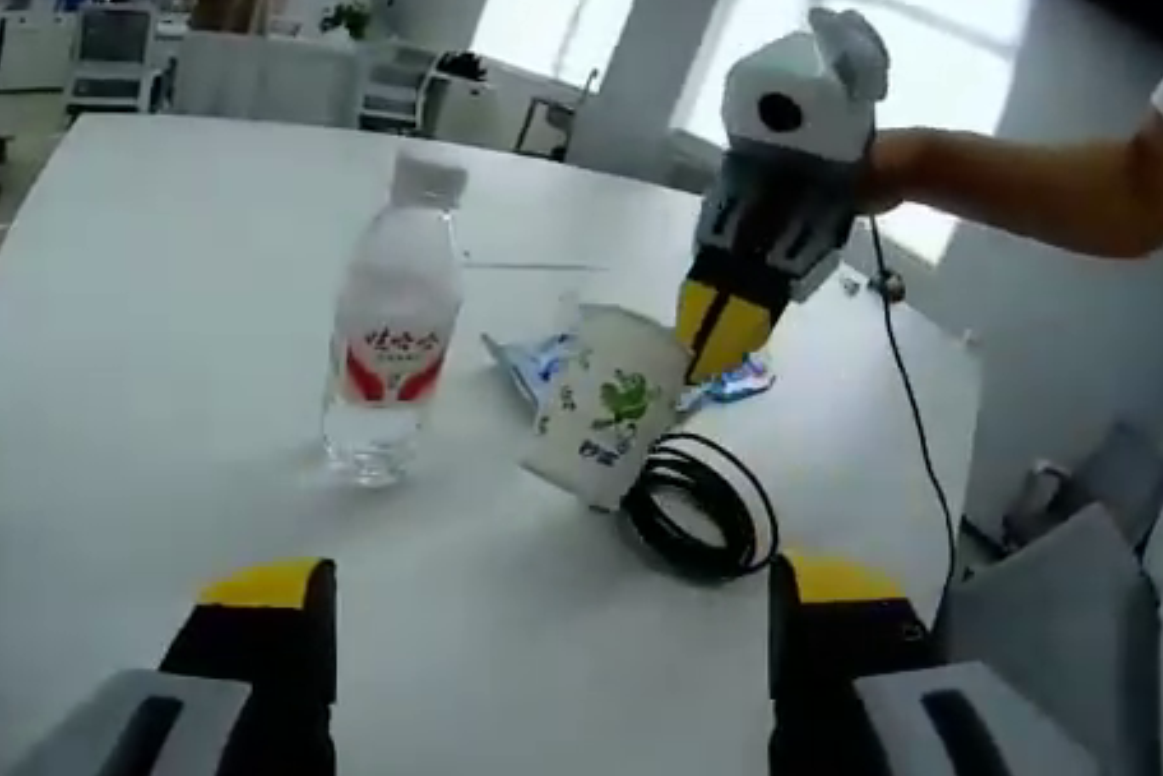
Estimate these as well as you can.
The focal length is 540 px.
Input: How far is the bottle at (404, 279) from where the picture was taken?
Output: 0.22 m
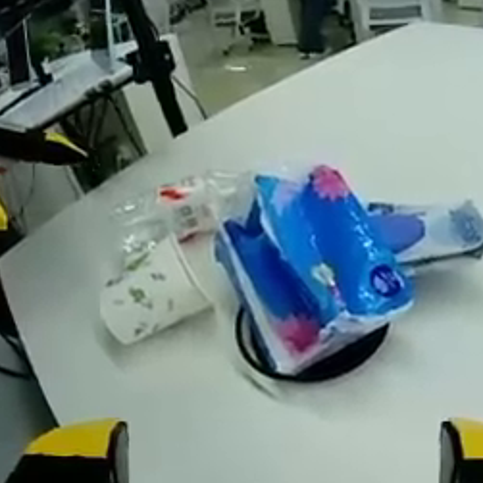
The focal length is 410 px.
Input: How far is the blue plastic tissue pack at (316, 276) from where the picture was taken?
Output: 0.27 m
